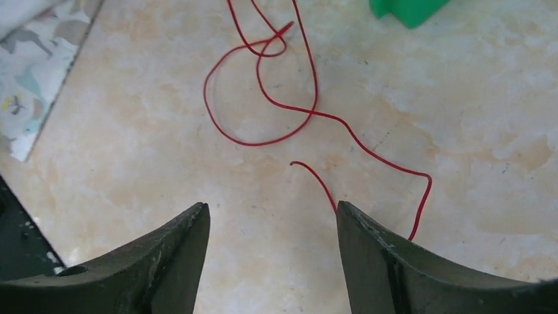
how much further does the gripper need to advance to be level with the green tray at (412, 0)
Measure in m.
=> 0.111 metres
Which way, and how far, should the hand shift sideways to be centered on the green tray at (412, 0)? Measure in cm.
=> right: 8.0 centimetres
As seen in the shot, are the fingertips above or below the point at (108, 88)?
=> below
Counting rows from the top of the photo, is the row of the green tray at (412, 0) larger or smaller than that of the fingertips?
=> smaller
